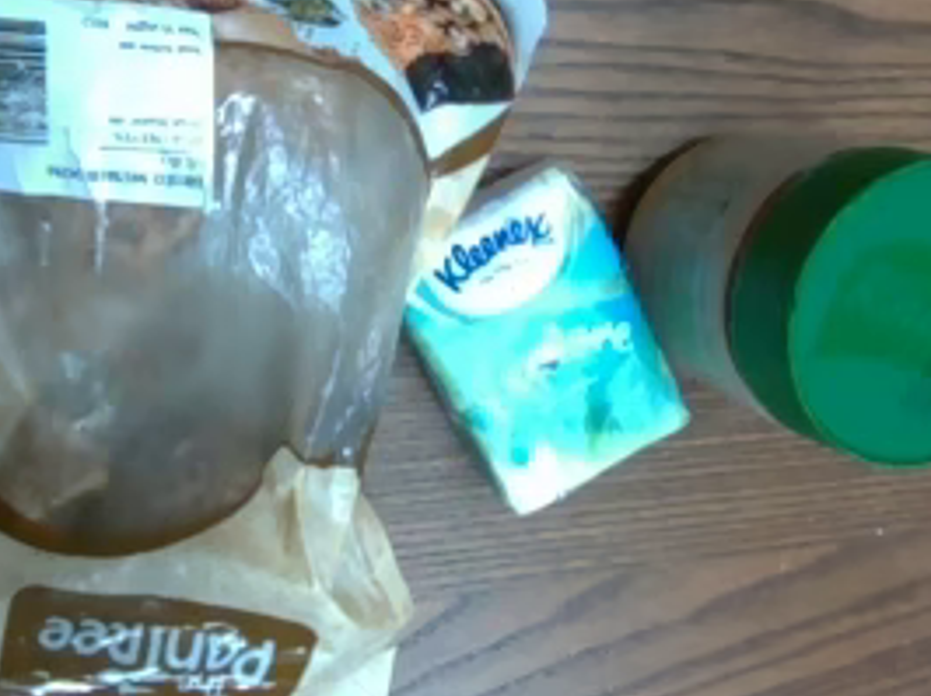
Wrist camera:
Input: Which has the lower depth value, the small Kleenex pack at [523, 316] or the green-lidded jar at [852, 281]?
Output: the green-lidded jar
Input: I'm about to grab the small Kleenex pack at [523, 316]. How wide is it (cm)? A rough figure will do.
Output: 5 cm
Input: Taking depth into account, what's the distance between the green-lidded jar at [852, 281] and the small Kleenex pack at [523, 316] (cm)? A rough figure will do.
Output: 8 cm
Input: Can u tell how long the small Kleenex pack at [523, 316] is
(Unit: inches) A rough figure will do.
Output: 3 in
